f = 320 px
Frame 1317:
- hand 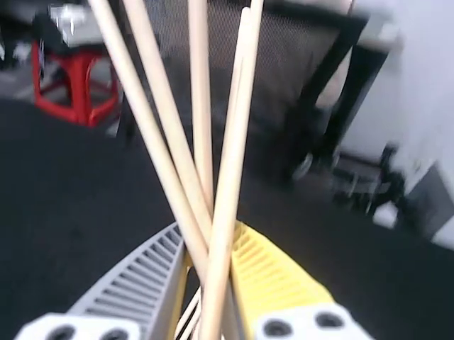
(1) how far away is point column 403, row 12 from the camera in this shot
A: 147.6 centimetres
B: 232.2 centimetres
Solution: A
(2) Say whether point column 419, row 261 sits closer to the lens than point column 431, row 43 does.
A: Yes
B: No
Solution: A
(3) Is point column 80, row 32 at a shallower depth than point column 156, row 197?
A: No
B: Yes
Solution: A
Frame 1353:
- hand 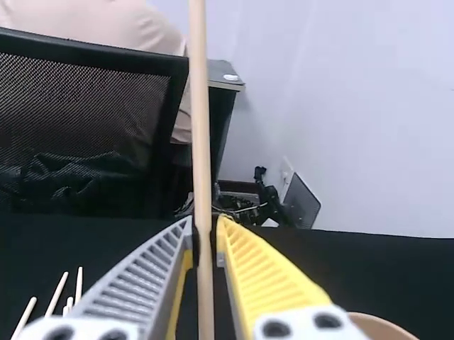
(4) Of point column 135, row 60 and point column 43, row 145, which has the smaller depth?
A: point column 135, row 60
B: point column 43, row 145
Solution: A
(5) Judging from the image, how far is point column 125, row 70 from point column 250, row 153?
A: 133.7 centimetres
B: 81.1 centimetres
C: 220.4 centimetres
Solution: A
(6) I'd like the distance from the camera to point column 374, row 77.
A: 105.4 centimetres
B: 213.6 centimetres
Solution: A
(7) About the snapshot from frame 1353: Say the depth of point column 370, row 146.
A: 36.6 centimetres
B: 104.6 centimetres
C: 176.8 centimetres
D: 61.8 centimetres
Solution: B
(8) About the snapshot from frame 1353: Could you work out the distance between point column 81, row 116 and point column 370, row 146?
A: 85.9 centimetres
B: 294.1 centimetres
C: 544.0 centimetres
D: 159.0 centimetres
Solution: A
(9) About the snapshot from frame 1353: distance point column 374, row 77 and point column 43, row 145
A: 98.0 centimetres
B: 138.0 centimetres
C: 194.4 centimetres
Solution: A
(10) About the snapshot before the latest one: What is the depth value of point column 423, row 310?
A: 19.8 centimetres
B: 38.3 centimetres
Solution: B
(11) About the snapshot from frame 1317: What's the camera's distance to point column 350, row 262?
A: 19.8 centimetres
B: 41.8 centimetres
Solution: B
